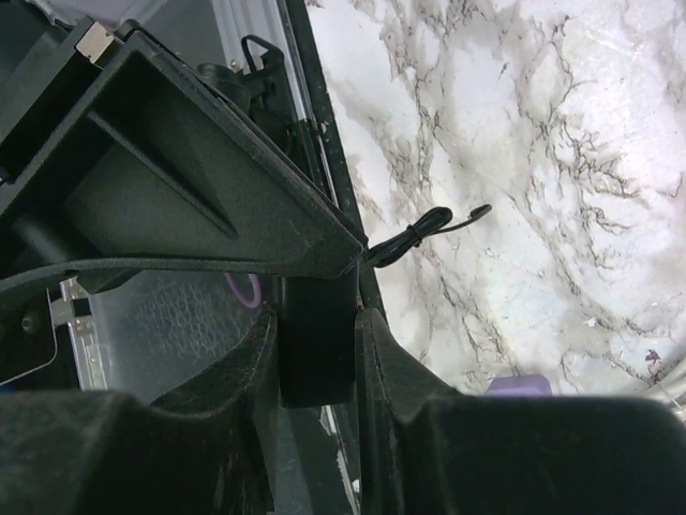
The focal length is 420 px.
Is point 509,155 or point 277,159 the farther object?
point 509,155

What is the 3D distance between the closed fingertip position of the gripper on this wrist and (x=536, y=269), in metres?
0.26

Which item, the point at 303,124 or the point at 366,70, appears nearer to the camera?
the point at 366,70

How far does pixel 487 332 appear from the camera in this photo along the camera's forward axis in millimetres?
373

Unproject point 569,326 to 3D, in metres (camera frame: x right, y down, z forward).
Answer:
(0.181, 0.054, 0.338)

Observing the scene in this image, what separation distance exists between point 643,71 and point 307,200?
1.041 feet

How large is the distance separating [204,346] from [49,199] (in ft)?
1.56

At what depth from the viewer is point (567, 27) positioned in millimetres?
325

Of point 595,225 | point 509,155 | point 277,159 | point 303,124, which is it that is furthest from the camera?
point 303,124

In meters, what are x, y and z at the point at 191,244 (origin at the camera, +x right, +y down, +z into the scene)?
(-0.045, -0.005, 0.122)

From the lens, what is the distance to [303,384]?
0.437 ft

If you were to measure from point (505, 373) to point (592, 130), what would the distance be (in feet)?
0.69

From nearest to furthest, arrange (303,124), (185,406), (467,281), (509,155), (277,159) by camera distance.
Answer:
1. (185,406)
2. (277,159)
3. (509,155)
4. (467,281)
5. (303,124)

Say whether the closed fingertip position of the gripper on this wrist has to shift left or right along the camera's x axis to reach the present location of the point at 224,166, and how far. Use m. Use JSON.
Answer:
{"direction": "left", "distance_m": 0.028}

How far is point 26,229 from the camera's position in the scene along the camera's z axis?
115 millimetres

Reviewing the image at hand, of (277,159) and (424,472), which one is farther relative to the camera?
(277,159)

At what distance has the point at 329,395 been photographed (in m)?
0.14

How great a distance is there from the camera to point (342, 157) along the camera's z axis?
43.9cm

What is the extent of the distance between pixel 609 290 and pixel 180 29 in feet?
1.90

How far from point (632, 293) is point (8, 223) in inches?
14.59

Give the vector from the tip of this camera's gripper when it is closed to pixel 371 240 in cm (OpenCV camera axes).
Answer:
(3.1, -3.9, 27.8)

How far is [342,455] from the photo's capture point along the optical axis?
46.0 cm

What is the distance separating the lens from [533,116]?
34.2cm

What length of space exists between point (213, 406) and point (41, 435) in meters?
0.04

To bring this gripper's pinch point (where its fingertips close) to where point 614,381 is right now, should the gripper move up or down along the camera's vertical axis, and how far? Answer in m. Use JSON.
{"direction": "down", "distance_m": 0.075}

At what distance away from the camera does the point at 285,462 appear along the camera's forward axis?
0.50 metres

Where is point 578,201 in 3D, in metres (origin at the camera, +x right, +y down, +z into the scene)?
(0.183, -0.047, 0.329)
